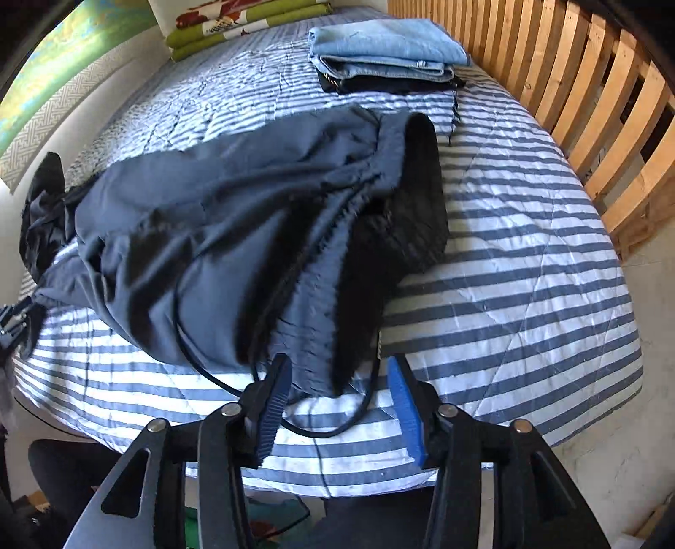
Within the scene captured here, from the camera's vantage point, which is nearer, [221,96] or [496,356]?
[496,356]

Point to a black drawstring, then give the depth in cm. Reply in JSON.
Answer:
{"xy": [321, 434], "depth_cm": 16.5}

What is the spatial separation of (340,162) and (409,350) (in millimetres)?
169

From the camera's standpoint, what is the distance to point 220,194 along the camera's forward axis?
220 millimetres

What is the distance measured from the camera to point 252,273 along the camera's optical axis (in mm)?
165

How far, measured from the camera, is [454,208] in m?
0.214

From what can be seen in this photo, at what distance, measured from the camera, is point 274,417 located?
0.081 meters

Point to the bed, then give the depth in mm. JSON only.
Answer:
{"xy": [527, 270], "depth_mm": 185}

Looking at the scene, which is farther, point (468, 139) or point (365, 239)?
point (468, 139)

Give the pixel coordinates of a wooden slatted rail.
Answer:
(590, 110)

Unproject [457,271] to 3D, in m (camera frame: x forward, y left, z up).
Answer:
(0.193, -0.096, 0.018)

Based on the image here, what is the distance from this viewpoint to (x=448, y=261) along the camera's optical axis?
19.7 cm

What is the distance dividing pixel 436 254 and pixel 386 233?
4.6 centimetres

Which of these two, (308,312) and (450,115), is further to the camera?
(450,115)

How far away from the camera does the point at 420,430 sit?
0.209 feet

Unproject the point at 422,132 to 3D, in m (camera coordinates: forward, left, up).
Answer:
(0.195, -0.077, 0.145)

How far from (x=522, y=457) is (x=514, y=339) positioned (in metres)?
0.153

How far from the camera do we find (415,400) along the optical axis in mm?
77

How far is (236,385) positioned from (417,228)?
18.3 cm

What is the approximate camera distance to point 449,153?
0.780ft
